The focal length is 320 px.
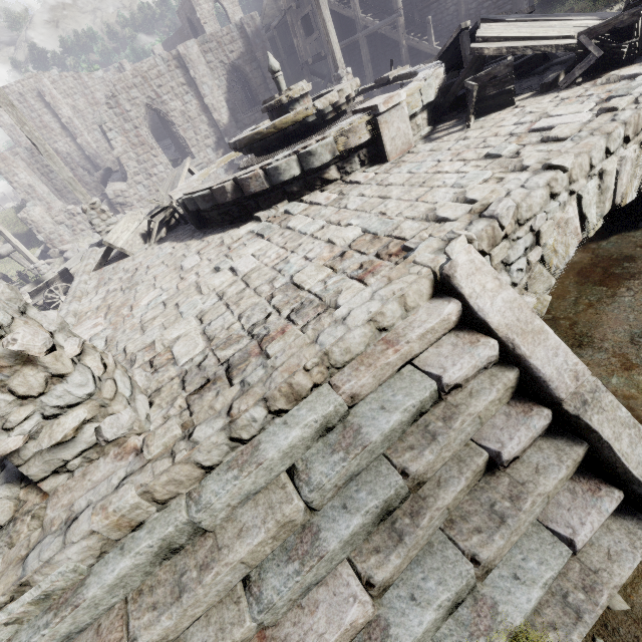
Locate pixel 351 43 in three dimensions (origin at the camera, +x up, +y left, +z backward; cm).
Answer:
(1666, -184, -1928)

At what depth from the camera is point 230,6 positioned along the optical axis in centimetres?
4100

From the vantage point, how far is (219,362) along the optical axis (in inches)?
104

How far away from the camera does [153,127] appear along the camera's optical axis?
37.9 meters

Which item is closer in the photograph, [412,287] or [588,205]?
[412,287]

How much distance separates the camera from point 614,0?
13711 millimetres

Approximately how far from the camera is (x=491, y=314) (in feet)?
7.25

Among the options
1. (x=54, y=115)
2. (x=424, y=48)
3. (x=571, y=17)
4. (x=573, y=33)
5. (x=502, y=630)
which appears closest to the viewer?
(x=502, y=630)

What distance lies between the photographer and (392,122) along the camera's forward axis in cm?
488

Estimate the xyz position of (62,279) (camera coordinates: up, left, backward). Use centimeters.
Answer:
(159, 985, -1224)

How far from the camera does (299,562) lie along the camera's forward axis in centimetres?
183

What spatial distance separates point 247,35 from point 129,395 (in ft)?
95.5

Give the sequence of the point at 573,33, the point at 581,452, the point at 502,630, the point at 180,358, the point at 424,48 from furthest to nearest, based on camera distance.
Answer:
the point at 424,48 → the point at 573,33 → the point at 180,358 → the point at 581,452 → the point at 502,630

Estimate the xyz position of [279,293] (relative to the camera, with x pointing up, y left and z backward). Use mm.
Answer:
(272, 411, -3166)

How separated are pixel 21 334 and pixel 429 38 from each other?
22.9 metres

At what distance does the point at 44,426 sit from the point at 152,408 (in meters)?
0.65

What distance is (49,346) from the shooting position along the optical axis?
202 centimetres

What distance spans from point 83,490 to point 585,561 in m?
3.23

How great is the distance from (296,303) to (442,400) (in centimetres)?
144

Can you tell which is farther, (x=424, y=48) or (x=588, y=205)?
(x=424, y=48)

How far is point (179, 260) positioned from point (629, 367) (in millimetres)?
6022

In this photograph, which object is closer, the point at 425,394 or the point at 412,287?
the point at 425,394

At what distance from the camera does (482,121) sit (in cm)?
480
